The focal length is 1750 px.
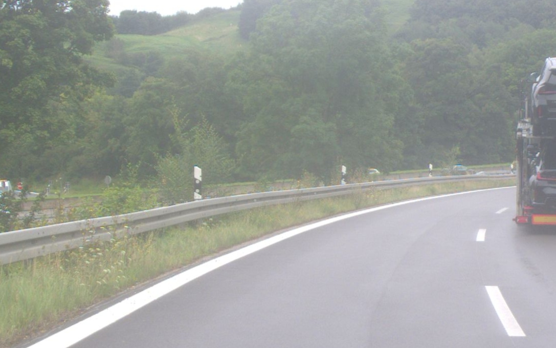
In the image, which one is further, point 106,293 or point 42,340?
point 106,293

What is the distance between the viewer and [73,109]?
36.8m

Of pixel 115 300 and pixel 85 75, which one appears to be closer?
pixel 115 300

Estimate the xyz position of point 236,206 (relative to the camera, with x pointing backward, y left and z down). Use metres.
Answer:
(-32.55, 0.77, 0.60)

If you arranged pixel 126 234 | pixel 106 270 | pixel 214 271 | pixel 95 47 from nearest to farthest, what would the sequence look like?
1. pixel 106 270
2. pixel 126 234
3. pixel 214 271
4. pixel 95 47

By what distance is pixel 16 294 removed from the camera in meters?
15.2

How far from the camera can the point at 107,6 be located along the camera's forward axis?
37.4 meters

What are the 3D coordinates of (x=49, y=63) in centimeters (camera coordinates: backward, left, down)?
(-3623, 470, -225)

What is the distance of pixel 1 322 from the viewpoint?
13.8 meters

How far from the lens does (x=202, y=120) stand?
32.9 metres

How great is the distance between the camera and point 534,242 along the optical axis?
3527 cm

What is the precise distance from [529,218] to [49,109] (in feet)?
33.0

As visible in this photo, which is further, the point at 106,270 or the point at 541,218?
the point at 541,218

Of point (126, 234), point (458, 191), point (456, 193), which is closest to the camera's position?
point (126, 234)

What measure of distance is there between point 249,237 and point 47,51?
781 cm

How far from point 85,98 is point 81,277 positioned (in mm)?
19830

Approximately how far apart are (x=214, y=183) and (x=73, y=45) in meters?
7.51

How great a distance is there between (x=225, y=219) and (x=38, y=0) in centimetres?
769

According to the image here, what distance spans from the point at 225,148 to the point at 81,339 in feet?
59.4

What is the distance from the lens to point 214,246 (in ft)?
87.4

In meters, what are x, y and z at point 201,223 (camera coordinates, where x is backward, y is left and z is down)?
(-30.46, 1.32, 0.86)

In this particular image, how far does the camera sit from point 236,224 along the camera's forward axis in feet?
108

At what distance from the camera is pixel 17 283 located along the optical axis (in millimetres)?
15475
